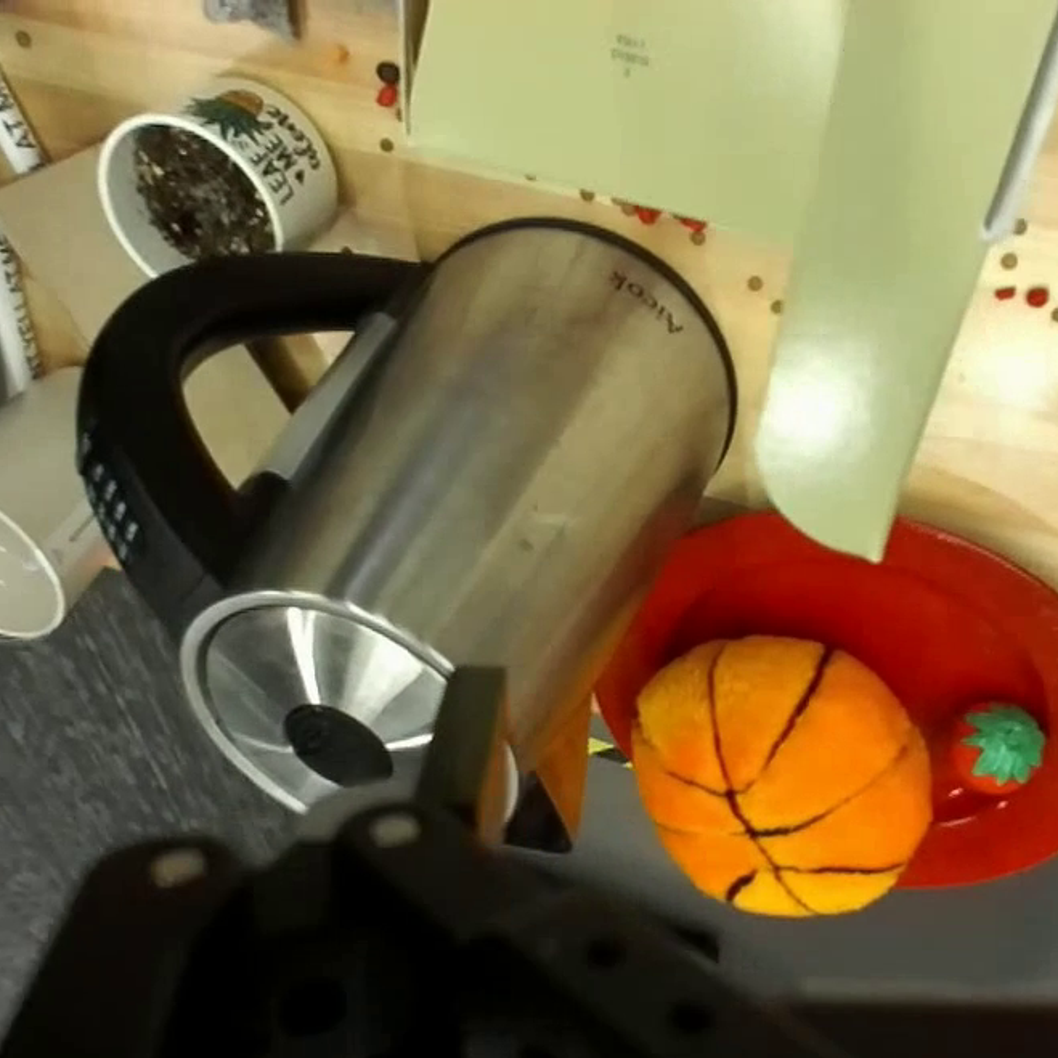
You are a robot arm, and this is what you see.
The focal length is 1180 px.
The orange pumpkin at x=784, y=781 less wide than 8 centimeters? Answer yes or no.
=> no
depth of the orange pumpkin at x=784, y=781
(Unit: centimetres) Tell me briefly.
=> Maybe 52.0 centimeters.
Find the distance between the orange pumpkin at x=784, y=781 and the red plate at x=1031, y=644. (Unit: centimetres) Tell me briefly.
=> Just about 12.7 centimeters.
